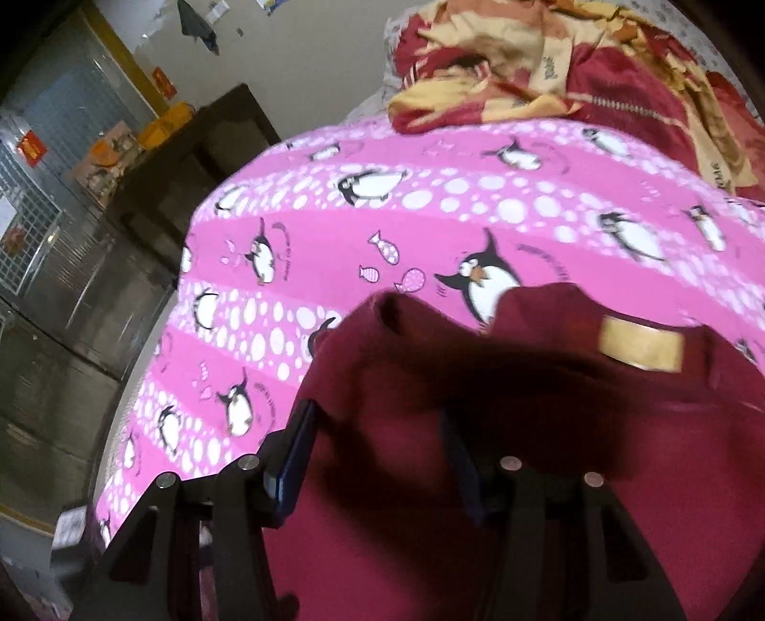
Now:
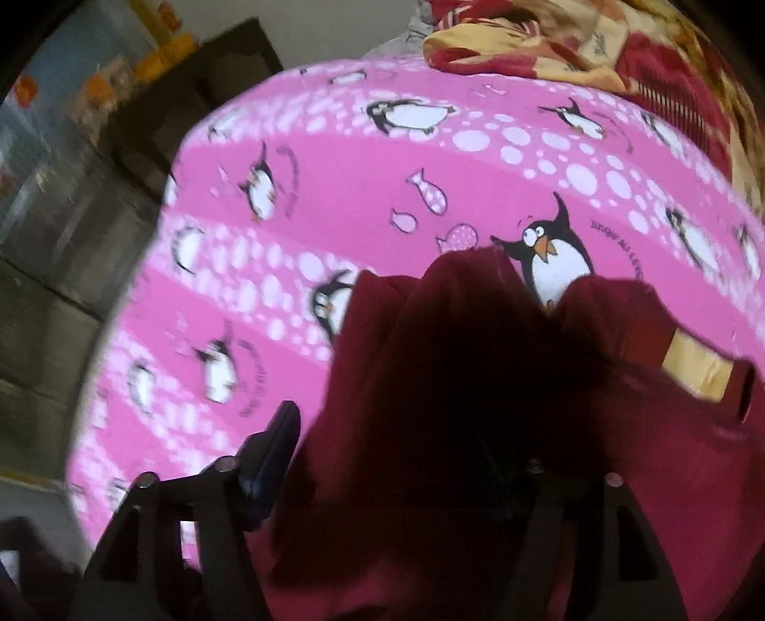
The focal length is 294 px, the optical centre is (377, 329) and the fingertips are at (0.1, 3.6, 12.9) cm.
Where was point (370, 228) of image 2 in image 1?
[346, 282]
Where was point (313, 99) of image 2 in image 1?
[298, 177]
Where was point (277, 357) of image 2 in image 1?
[285, 394]
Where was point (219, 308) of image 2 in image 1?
[236, 358]
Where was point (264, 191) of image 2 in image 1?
[265, 259]
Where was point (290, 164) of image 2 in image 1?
[283, 236]
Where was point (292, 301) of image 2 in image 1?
[294, 347]
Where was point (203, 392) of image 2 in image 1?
[226, 429]
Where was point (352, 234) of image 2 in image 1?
[333, 288]
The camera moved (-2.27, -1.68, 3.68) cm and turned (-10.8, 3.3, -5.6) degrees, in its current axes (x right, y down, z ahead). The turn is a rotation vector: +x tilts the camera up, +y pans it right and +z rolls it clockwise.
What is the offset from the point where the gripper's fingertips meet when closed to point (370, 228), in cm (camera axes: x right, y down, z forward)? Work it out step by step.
In image 1: (346, 282)
Lens distortion: small
Corrected for the turn = (346, 282) rotated by (10.8, -3.3, 5.6) degrees = (335, 218)
Disparity in x = 335 - 370 = -35 px
Pixels from centre = 335 - 377 = -42 px
Depth = (focal length * move right - pixels from centre * move ahead) / disparity = (294 * (-2.27) - (-42) * 3.68) / (-35) = (-667.38 - (-154.56)) / (-35) = -512.82 / (-35) = 14.7 cm
Right of the camera ~ -0.3 cm
Down from the camera ~ -5.2 cm
From the fingertips = (right, down, depth) - fingertips = (-0.3, -5.2, 14.7) - (0.1, 3.6, 12.9) = (-0.4, -8.8, 1.8) cm
Would the fingertips close on that exact spot? no
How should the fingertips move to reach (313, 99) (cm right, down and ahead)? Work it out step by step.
In image 1: (298, 177)
Lens distortion: too large to triangulate
Estimated depth ~ 16.5 cm
Right of the camera ~ -4.7 cm
Down from the camera ~ -17.1 cm
From the fingertips = (right, down, depth) - fingertips = (-4.7, -17.1, 16.5) - (0.1, 3.6, 12.9) = (-4.8, -20.7, 3.6) cm
Would the fingertips close on that exact spot? no
